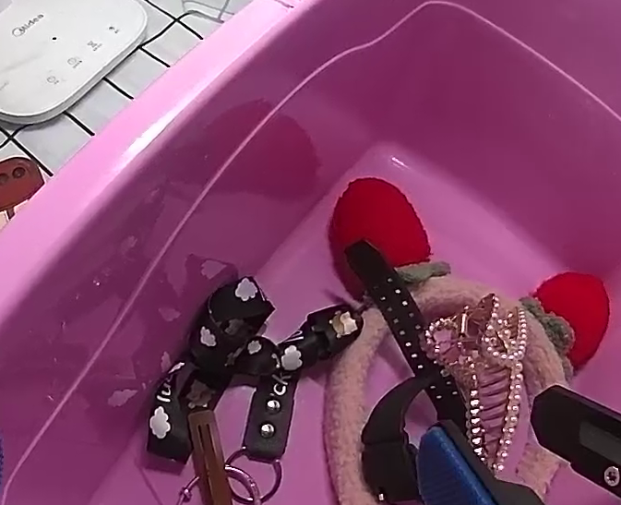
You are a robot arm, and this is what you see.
The depth of point (60, 403) minus the depth of point (123, 188) comes out to 3.0 cm.
The range offset of point (588, 362) beyond point (599, 98) is 5.2 cm.
In camera coordinates, point (140, 390) has a depth of 22.2 cm.
